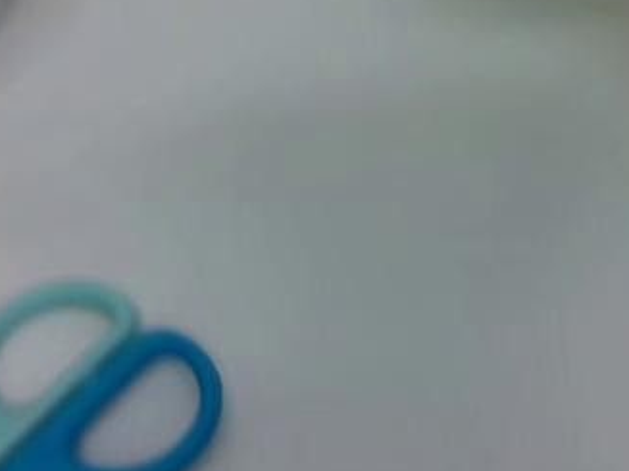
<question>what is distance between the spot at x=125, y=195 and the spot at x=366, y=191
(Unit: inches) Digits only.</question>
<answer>2.1</answer>
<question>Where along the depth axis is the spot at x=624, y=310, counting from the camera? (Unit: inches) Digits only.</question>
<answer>9.7</answer>
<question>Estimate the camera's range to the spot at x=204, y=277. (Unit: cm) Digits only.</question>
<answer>25.2</answer>
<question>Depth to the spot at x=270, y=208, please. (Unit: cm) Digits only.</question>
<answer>26.2</answer>
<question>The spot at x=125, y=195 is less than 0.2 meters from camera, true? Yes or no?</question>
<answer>No</answer>
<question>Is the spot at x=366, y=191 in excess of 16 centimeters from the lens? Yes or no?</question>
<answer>Yes</answer>
